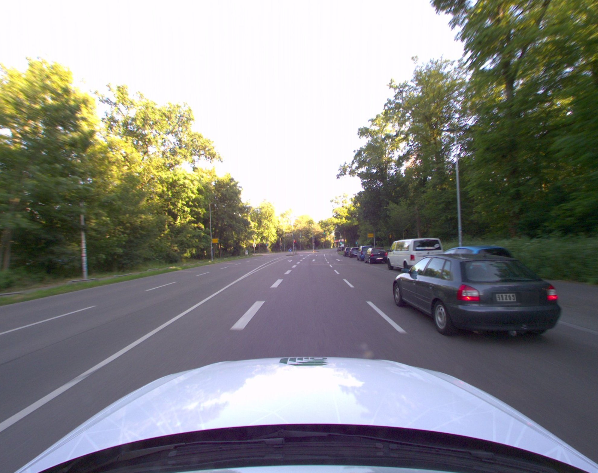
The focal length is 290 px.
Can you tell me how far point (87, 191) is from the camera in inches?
577

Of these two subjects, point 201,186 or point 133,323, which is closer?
point 133,323

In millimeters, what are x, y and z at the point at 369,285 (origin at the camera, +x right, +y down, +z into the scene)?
(2823, 1936, 11528)

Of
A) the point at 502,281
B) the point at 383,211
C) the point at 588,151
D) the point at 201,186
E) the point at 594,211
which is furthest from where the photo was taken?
the point at 383,211

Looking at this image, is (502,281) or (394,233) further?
(394,233)

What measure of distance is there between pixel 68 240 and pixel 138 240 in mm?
5571

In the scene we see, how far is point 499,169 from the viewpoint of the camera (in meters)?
17.5

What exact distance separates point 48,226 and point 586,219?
92.8 feet

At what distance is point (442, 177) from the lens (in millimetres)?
27578

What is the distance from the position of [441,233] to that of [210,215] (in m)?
31.4

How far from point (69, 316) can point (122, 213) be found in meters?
17.8

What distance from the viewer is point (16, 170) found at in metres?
16.3

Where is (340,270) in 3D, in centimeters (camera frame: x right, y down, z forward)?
(278, 226, 1918)

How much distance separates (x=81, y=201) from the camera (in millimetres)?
17679

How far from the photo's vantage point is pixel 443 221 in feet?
94.2

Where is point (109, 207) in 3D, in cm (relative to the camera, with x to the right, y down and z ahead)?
(-1256, -187, 1940)

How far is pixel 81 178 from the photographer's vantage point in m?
15.9

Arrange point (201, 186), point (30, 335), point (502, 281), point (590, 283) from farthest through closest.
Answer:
point (201, 186)
point (590, 283)
point (30, 335)
point (502, 281)

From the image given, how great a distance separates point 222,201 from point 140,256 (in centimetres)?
2546

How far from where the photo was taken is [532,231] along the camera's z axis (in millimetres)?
15434

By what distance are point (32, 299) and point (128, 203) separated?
15.4 meters

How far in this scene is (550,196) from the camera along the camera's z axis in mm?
15210

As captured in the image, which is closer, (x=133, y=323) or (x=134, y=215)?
(x=133, y=323)
